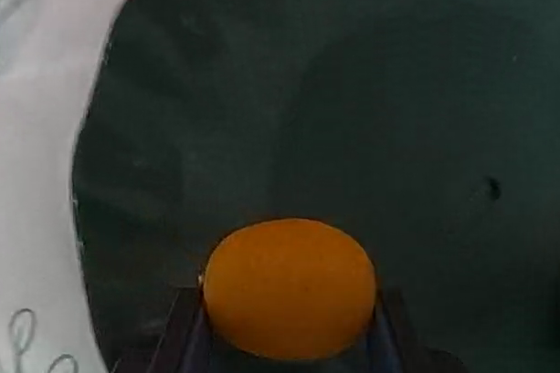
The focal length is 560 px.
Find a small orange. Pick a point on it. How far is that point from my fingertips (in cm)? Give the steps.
Where the fingertips would meet: at (280, 310), depth ≈ 13.1 cm
Small orange: at (291, 285), depth ≈ 11.1 cm
Ahead = object depth − fingertip depth = 11.1 − 13.1 = -2.0 cm
Right of the fingertips ≈ 0.2 cm
Down from the fingertips ≈ -1.1 cm
Distance = √(ahead² + right² + down²) = √((-2.0)² + 0.2² + (-1.1)²) = 2.3 cm
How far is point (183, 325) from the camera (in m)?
0.102
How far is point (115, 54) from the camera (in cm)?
14.4
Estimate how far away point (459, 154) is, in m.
0.168
